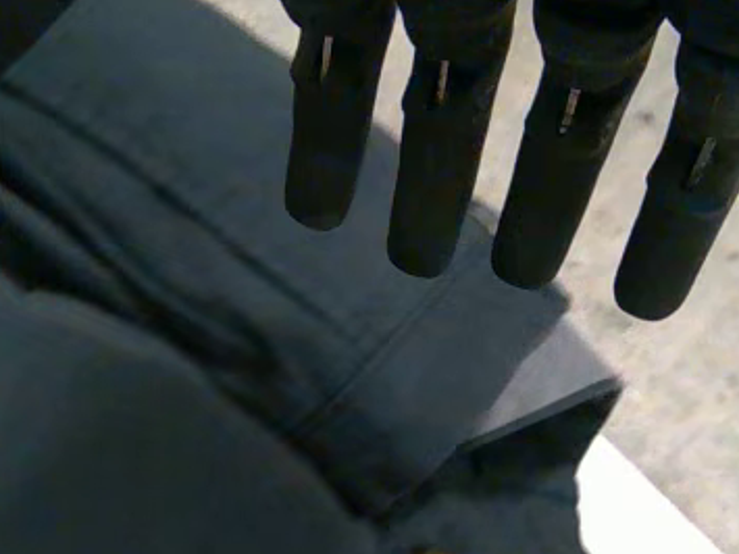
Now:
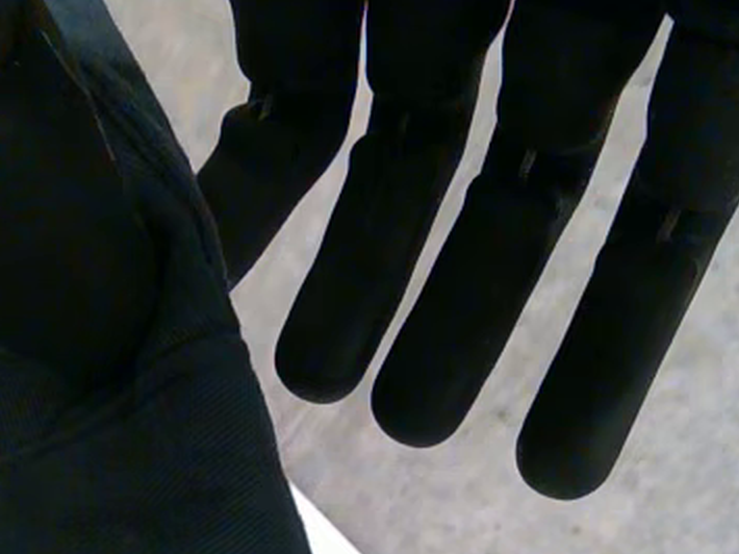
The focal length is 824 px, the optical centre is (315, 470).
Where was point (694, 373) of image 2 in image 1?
out of view
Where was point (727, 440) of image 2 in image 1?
out of view
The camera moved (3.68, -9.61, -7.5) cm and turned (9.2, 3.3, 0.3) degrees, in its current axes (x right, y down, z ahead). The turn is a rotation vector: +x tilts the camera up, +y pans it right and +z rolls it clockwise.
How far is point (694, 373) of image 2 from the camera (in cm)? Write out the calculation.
Match in image 1: out of view, so can't triangulate
Estimated depth ≈ 57.0 cm
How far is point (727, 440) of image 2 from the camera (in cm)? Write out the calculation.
Match in image 1: out of view, so can't triangulate
Estimated depth ≈ 56.3 cm
